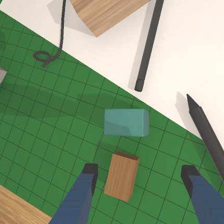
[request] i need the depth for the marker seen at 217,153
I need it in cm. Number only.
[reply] 14.5
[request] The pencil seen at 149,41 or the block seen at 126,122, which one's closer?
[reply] block
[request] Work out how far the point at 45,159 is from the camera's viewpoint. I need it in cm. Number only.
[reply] 22.1
